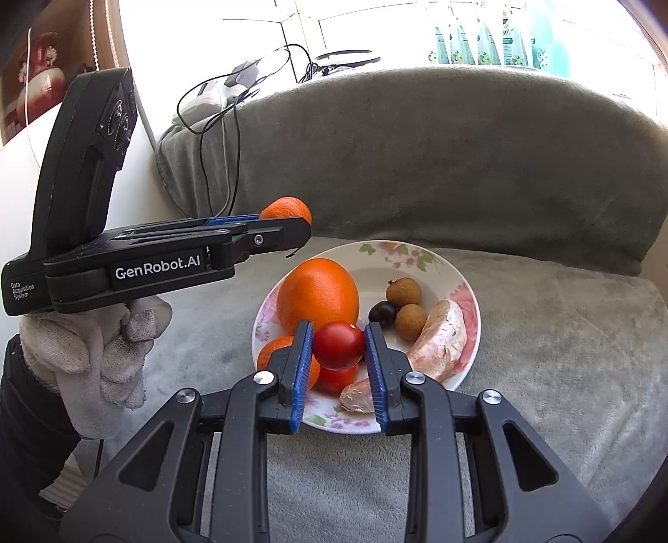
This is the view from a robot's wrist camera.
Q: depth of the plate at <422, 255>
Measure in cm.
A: 22.8 cm from the camera.
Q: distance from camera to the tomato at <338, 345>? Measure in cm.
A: Approximately 11.0 cm.
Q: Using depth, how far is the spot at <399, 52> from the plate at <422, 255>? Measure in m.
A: Roughly 0.631 m.
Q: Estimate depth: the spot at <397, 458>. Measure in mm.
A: It's about 129 mm away.
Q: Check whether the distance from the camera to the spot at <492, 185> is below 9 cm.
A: No.
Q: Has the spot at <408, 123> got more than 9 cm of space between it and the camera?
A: Yes.
